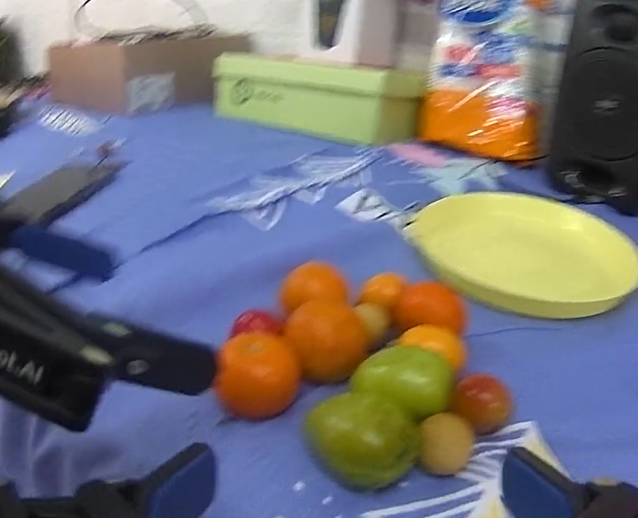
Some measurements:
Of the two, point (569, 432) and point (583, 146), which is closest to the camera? point (569, 432)
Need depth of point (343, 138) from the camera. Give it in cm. about 64.2 centimeters
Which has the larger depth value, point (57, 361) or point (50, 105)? point (50, 105)
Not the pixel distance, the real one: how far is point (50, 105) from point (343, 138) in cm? about 57.3 centimeters
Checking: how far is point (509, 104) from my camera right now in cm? about 58.3 centimeters
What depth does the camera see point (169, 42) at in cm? about 76.5 centimeters
